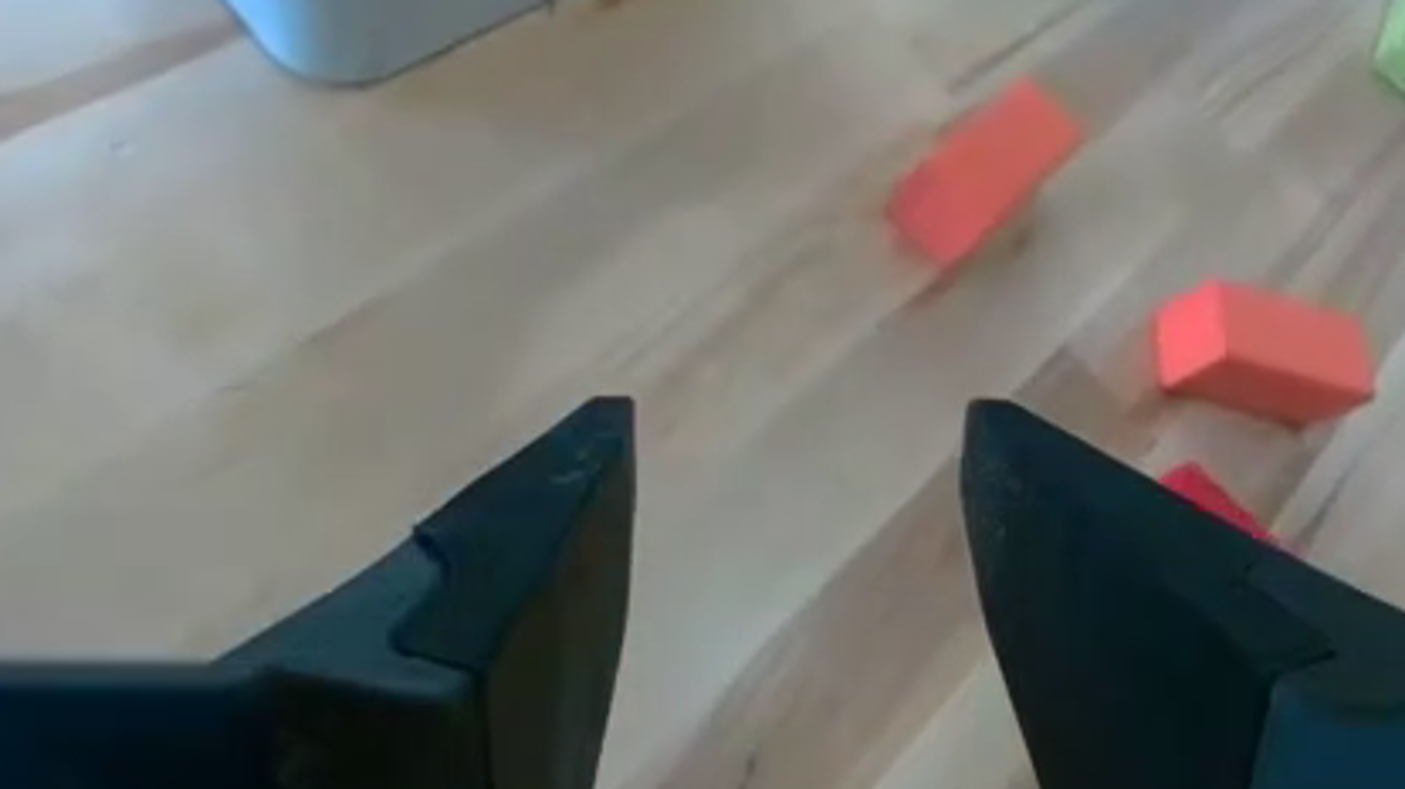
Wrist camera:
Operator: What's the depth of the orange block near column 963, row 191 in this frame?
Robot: ~336mm.
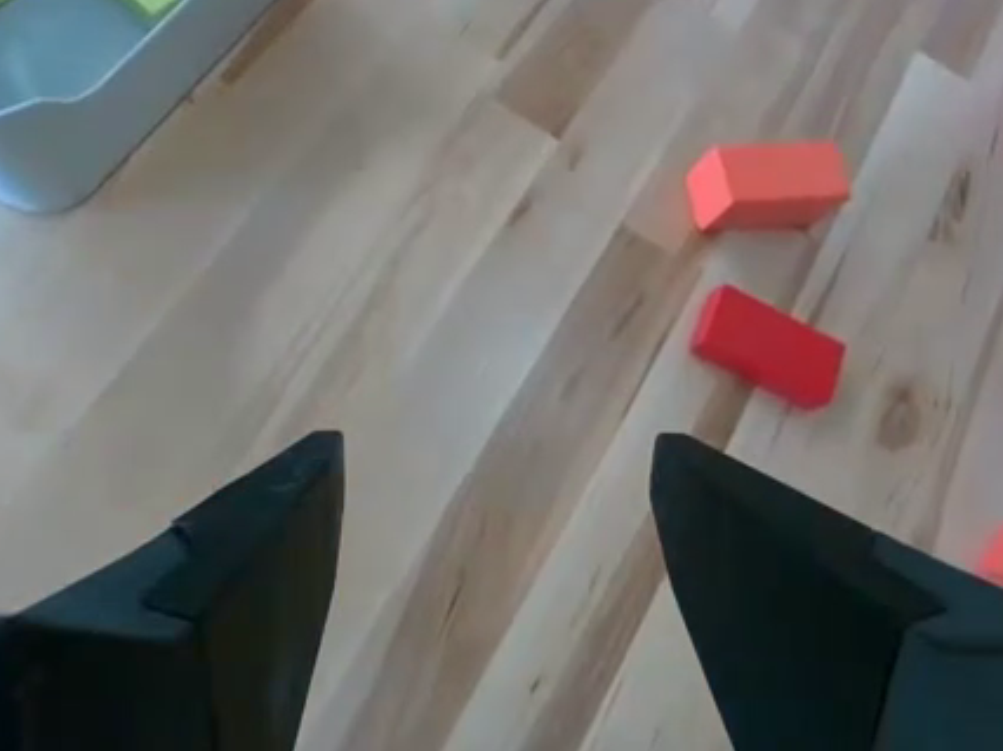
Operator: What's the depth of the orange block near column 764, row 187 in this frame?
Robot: ~329mm.
